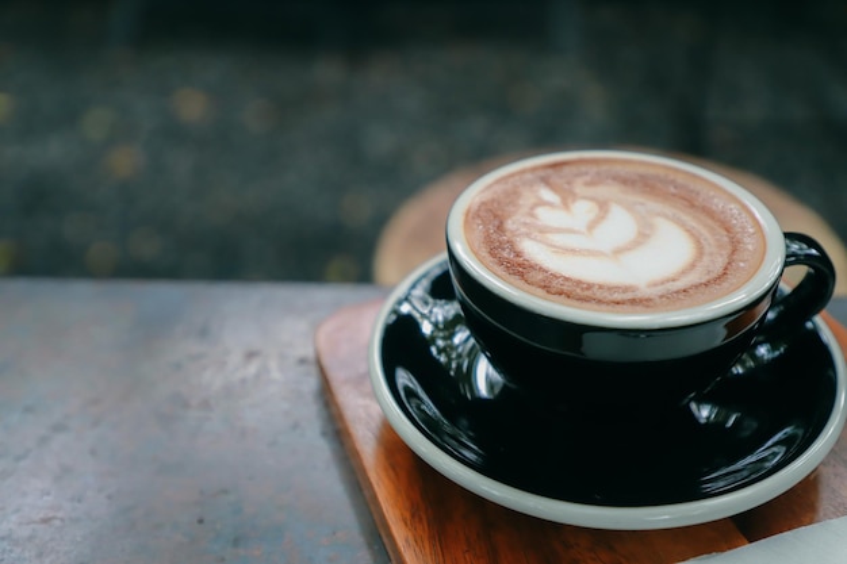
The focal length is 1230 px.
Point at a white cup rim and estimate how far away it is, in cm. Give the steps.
Location: (623, 318)
Endpoints: (447, 237), (782, 264)
Apparent size = √((782 - 447)² + (264 - 237)²) = 336 px
Real size ≈ 9.6 cm
Depth = focal length · real size / apparent size = 1230 · 9.6 / 336 = 35.1 cm
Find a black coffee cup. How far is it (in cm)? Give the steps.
Location: (631, 338)
Endpoints: (468, 322), (826, 303)
Apparent size = √((826 - 468)² + (322 - 303)²) = 359 px
Real size ≈ 10.3 cm
Depth = focal length · real size / apparent size = 1230 · 10.3 / 359 = 35.3 cm
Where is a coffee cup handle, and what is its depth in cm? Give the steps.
Location: (804, 291)
Endpoints: (781, 337), (817, 242)
Apparent size = √((817 - 781)² + (337 - 242)²) = 102 px
Real size ≈ 3.2 cm
Depth = focal length · real size / apparent size = 1230 · 3.2 / 102 = 38.6 cm
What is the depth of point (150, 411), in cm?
42.1
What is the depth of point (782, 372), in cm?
39.0
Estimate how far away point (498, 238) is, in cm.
38.3
